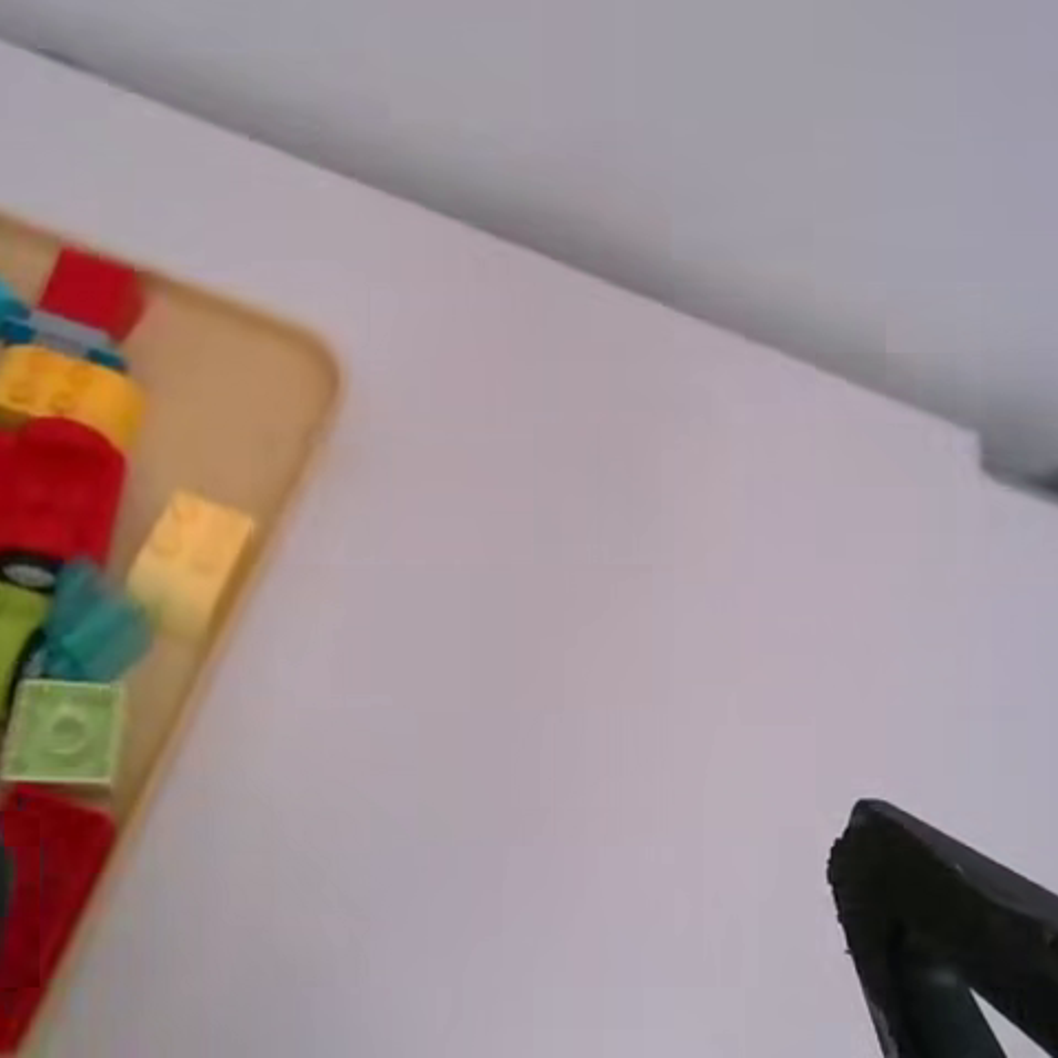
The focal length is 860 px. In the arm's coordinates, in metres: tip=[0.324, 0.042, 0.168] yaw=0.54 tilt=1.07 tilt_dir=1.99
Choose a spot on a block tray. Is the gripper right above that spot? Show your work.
Block tray: at (265, 364)
Spot straight below the gripper: (278, 1021)
Gap right in the picture: about -0.027 m
Gap up in the picture: about 0.258 m
Picture right, in the arm's axes = (cos(yaw), sin(yaw)) = (cos(0.54), sin(0.54)) = (0.858, 0.514)
Picture up, in the arm's axes = (-sin(yaw), cos(yaw)) = (-0.514, 0.858)
Move = gap right * picture right + gap up * picture up = -0.027 * (0.858, 0.514) + 0.258 * (-0.514, 0.858) = (-0.156, 0.207) m
New position = tip + move = (0.324, 0.042) + (-0.156, 0.207) = (0.168, 0.249) m
Length of the move = sqrt((-0.156)^2 + 0.207^2) = 0.259 m
Lined up (within 0.02 m)? 0.259 >= 0.02, so no
